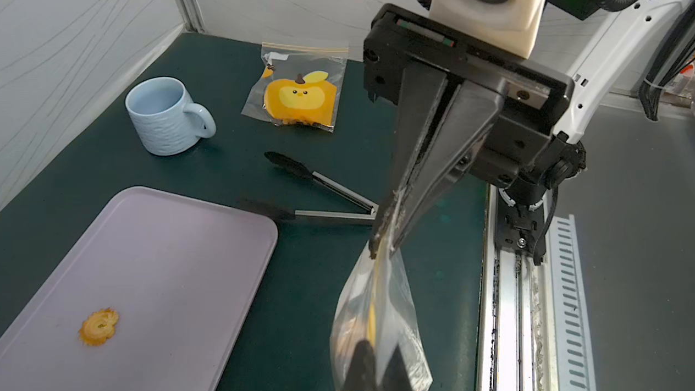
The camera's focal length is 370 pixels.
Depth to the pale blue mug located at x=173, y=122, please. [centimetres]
59.6 cm
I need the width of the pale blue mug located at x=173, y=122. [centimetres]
9.7 cm
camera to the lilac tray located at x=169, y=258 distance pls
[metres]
0.514 m
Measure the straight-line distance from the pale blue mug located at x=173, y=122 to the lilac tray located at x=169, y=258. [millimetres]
203 mm
